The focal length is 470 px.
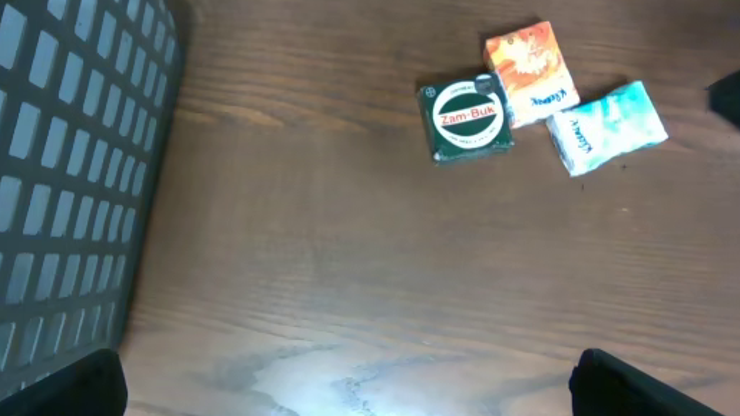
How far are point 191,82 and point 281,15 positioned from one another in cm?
10.2

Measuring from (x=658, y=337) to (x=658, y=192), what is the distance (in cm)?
11.6

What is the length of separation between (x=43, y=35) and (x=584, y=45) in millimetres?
397

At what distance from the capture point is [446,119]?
1.236 feet

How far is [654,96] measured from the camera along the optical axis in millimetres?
403

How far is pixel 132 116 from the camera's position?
1.034 ft

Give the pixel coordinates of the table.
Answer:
(354,398)

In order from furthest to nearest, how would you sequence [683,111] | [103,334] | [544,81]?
[683,111] > [544,81] > [103,334]

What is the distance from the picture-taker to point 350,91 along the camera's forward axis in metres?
0.406

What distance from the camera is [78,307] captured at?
285 mm

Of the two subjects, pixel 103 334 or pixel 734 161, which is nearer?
pixel 103 334

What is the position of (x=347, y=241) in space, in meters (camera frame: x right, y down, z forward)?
(-0.019, 0.028, 0.390)

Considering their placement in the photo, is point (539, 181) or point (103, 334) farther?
point (539, 181)

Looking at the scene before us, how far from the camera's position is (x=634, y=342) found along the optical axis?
14.86 inches

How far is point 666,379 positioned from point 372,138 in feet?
0.991

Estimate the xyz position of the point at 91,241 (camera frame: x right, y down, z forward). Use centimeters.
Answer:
(-17.9, 2.2, 28.7)

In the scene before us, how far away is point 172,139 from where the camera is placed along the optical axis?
15.84 inches

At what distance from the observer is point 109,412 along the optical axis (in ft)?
0.294
